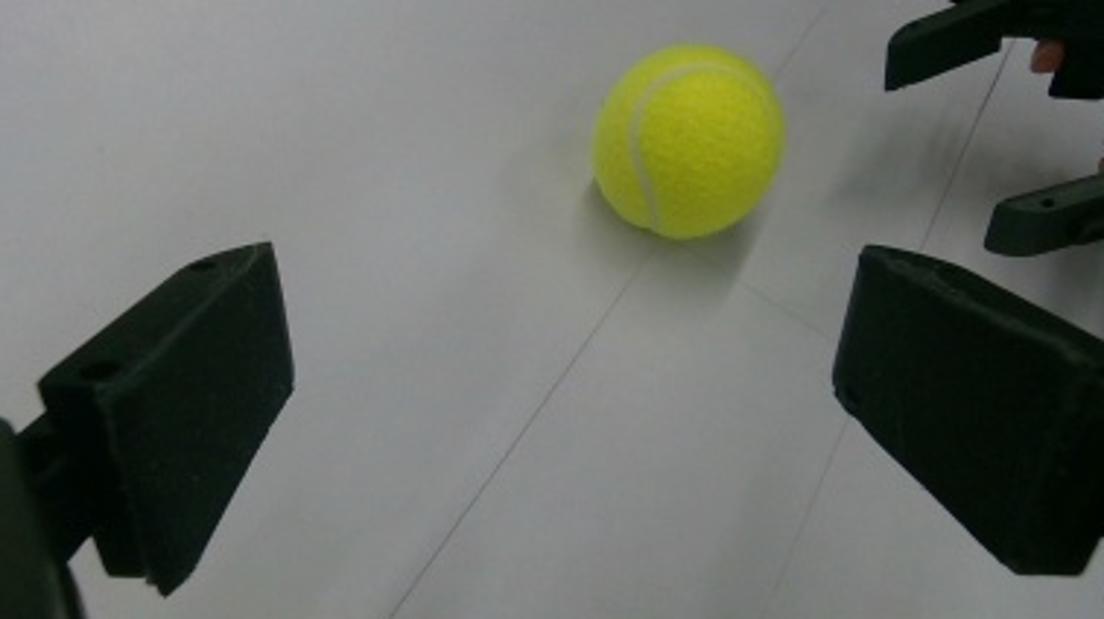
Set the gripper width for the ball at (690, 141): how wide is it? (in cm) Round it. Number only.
6

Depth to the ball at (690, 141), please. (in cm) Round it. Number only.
20

